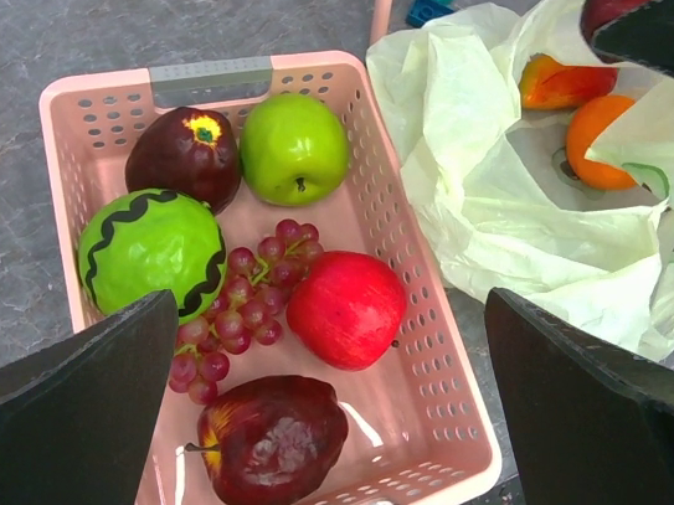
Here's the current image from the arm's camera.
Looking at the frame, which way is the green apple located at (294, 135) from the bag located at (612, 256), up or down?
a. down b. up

b.

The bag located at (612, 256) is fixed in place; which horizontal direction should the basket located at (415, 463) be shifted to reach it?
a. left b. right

b.

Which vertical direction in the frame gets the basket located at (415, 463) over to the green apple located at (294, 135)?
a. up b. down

a.

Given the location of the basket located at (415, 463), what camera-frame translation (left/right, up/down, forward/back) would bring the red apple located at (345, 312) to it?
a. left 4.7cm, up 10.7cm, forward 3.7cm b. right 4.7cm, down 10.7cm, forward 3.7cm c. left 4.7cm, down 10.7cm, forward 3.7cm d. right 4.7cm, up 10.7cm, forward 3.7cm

b.

